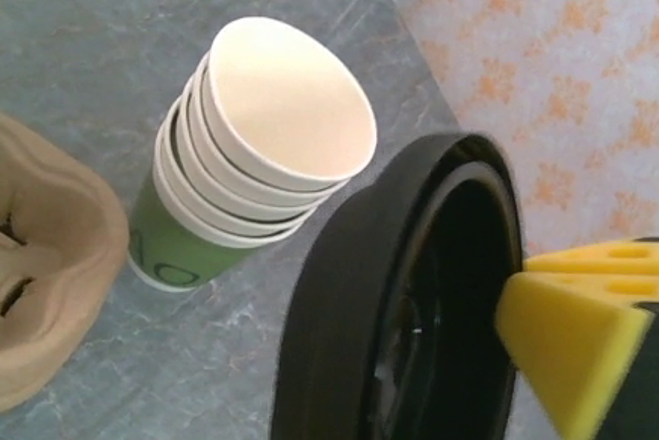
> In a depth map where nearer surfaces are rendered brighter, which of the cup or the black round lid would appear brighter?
the black round lid
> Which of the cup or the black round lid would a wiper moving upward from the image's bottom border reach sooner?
the black round lid
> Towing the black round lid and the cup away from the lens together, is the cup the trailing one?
no
